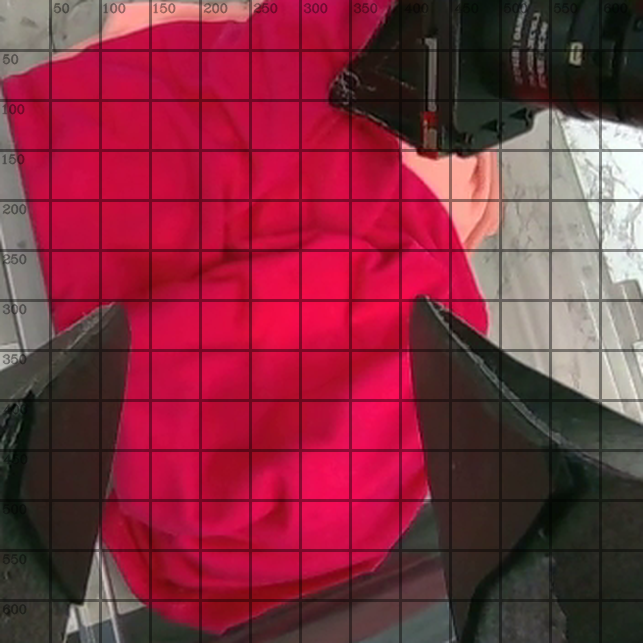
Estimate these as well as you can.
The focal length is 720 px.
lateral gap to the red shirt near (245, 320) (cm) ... 1.1 to the left
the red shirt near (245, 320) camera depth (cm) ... 34.0
